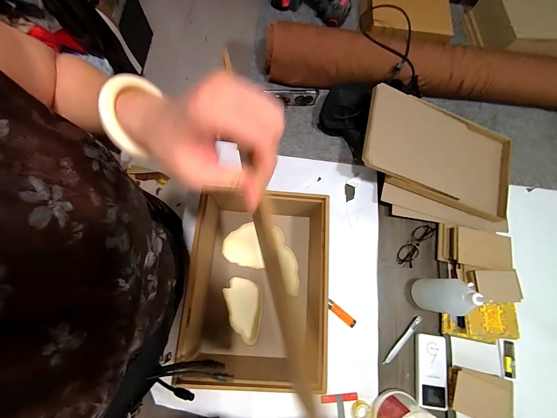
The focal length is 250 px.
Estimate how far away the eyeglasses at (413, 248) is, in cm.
67.8
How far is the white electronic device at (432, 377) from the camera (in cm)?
59.8
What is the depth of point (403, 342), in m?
0.625
